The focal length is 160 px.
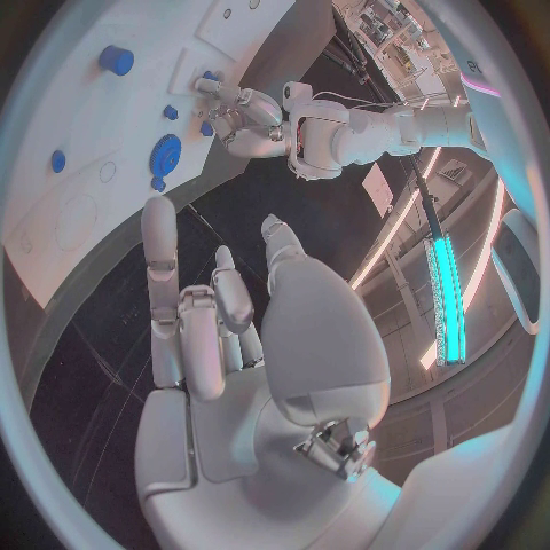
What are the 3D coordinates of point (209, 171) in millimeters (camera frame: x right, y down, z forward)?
(-177, -241, 390)

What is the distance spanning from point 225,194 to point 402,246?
3670 mm

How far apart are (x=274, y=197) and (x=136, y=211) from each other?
0.86 meters

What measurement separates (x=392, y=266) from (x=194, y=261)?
2.93 m

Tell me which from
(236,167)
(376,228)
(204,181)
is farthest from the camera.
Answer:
(376,228)

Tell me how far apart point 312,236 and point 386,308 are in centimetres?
245.3

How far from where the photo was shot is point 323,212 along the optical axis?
39.85 inches

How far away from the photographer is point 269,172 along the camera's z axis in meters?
0.89

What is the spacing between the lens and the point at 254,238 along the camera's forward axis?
1030 millimetres

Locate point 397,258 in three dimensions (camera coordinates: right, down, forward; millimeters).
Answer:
(2744, -285, 2672)

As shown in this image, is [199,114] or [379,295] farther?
[379,295]

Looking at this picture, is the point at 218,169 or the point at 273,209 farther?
the point at 273,209

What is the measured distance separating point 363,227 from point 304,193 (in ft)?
1.74

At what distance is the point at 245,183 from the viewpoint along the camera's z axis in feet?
2.99

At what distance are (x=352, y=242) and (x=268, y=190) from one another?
702 millimetres

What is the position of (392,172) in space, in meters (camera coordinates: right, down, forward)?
(1.021, -0.685, 0.941)

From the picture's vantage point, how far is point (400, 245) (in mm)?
2673

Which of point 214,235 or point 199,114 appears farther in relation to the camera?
point 214,235

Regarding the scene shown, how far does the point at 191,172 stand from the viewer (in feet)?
1.01

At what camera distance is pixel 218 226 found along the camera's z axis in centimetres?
98.0

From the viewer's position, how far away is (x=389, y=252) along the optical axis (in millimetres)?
2355

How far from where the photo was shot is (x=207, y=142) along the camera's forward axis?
28.4 cm

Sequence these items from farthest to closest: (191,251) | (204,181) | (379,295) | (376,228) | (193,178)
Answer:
(379,295) → (376,228) → (191,251) → (204,181) → (193,178)
